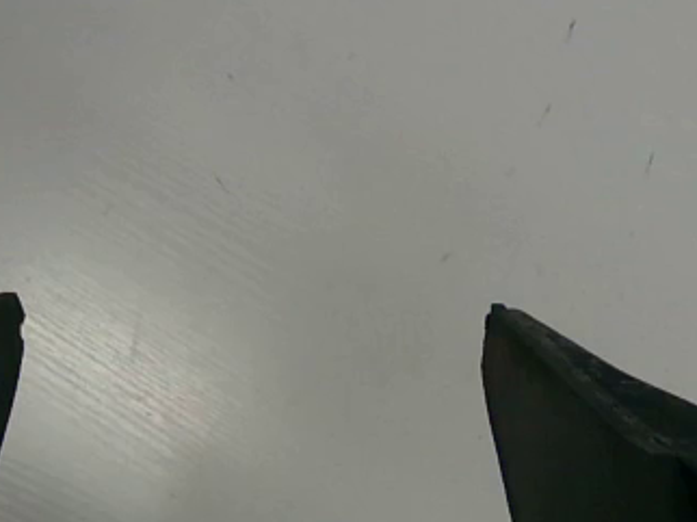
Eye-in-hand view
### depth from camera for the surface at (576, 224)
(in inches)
17.8

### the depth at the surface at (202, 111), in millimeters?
412

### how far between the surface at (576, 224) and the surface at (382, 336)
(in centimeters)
12.4

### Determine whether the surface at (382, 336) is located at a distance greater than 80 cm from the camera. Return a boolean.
false

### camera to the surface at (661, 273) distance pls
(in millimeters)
458

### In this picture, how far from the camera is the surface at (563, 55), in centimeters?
47.5

